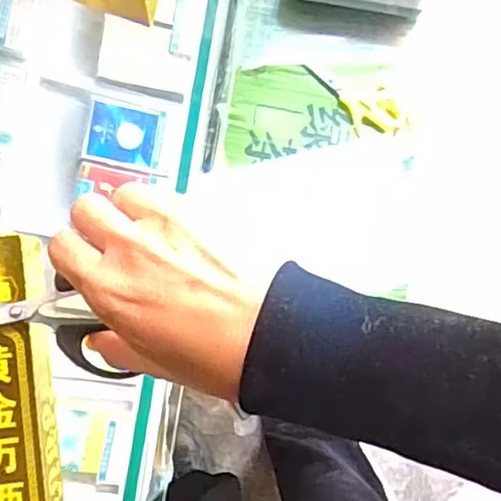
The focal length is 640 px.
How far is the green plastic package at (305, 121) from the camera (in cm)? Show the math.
Opposite edges: (224, 153), (408, 117)
Actual span ≈ 18.1 cm
Span in pixels = √((408 − 224)² + (153 − 117)²) = 187 px
Distance = focal length × actual span / span in pixels = 640 × 18.1 / 187 = 61.9 cm
